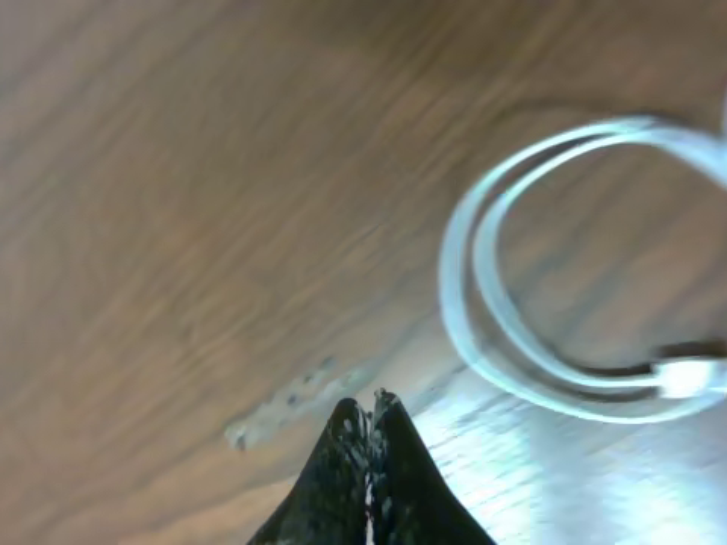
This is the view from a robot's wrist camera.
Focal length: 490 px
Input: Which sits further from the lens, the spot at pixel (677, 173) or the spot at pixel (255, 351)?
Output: spot at pixel (255, 351)
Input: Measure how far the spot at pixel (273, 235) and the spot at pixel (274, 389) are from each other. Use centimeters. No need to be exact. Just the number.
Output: 7
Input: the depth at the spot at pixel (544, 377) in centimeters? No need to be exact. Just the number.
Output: 19
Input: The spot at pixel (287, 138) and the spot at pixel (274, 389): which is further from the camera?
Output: spot at pixel (274, 389)
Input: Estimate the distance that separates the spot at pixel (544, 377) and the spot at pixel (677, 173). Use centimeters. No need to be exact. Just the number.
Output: 9
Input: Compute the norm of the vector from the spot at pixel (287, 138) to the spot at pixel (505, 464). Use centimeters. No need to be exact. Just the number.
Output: 16
